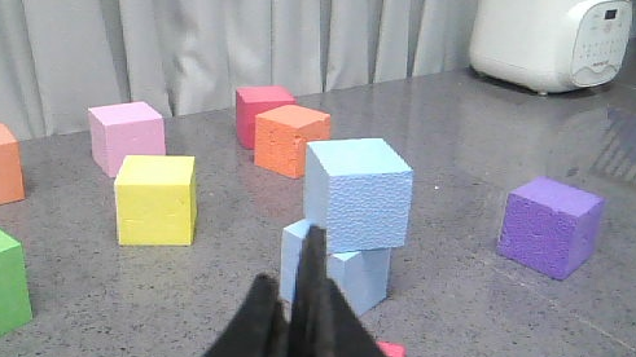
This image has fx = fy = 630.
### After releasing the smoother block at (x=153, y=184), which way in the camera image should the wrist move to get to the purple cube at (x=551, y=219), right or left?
right

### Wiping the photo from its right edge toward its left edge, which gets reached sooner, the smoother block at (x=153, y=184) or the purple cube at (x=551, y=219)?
the purple cube

